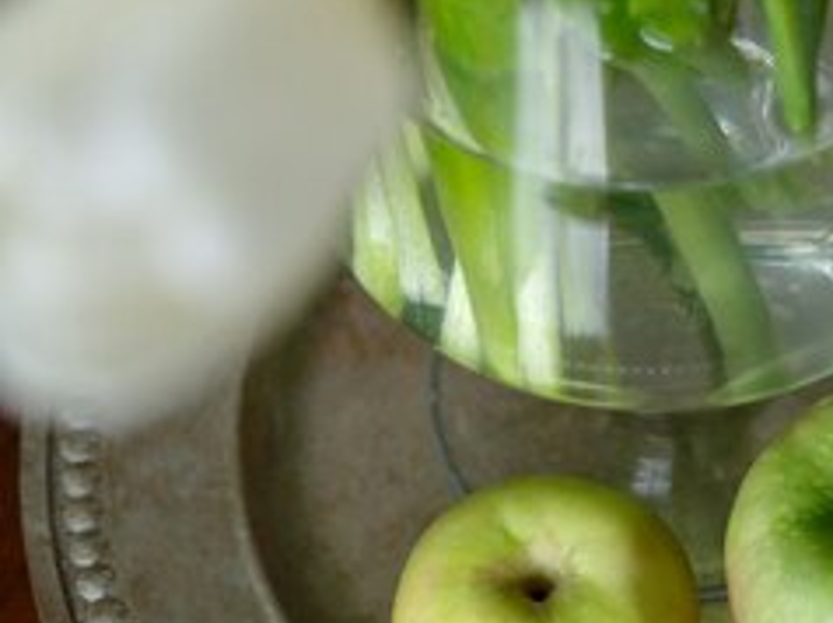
In terms of distance to the camera, which is greater: point <281, 474> or point <145, 190>?
Point <281, 474> lies farther out.

camera to the round glass bowl vase @ <712, 173> distance pls
Roughly 30.9 in.

I wonder if point <61, 288> is further away from the camera than the green tulip stem @ <712, 232>. Return a boolean.
false

Can you measure the round glass bowl vase @ <712, 173> to point <61, 288>?
Just about 10.2 in.

